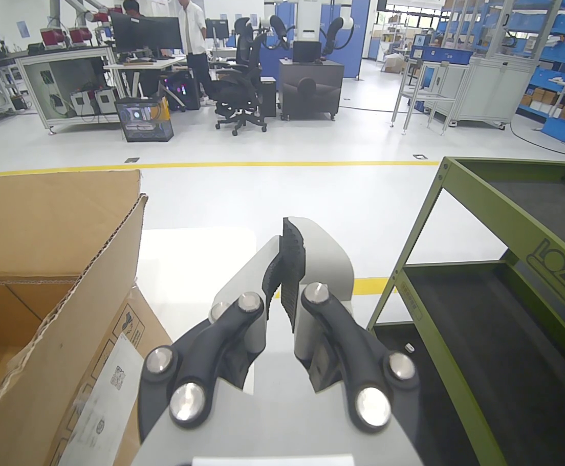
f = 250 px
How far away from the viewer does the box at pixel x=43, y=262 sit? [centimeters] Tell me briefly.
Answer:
Looks like 26.8 cm.
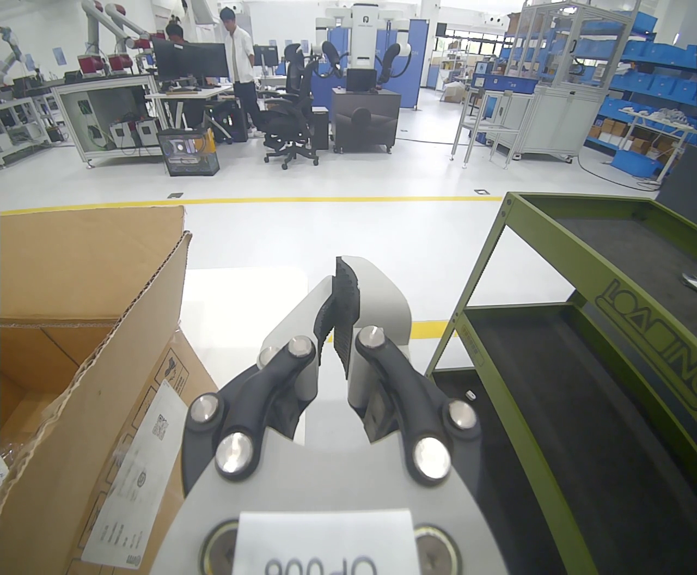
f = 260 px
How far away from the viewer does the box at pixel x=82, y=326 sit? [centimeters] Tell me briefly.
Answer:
Looks like 28.0 cm.
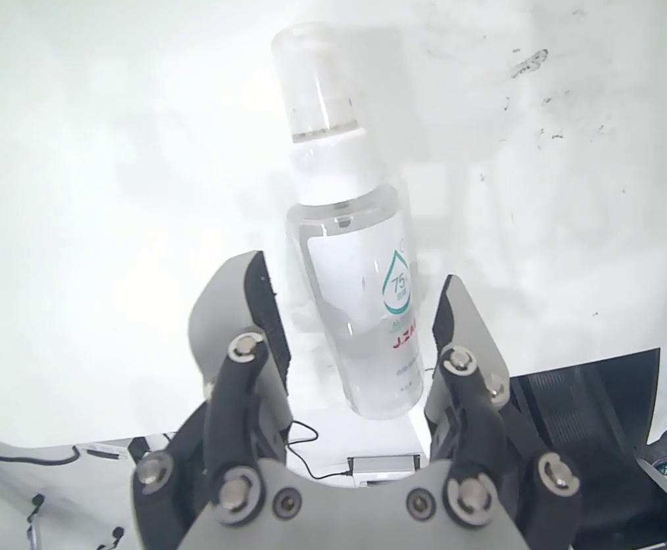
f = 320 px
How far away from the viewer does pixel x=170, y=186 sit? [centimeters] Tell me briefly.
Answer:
Looks like 13.2 cm.
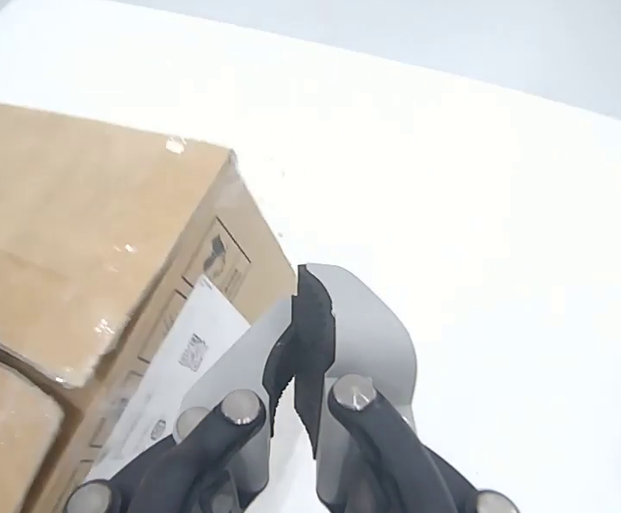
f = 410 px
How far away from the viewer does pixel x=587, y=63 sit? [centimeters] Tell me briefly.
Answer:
Looks like 116.8 cm.
